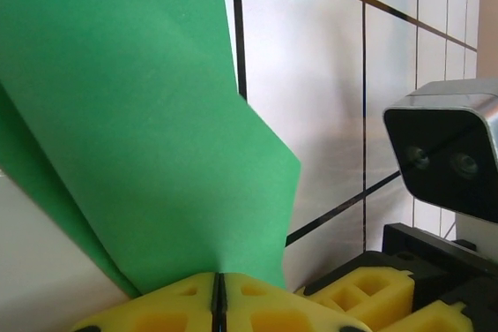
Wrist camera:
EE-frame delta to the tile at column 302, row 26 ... right by 31 mm, up by 60 mm, forward by 71 mm
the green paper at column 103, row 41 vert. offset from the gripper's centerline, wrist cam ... up by 63 mm
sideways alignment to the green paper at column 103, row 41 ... left by 23 mm
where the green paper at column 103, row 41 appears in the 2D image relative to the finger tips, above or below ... above
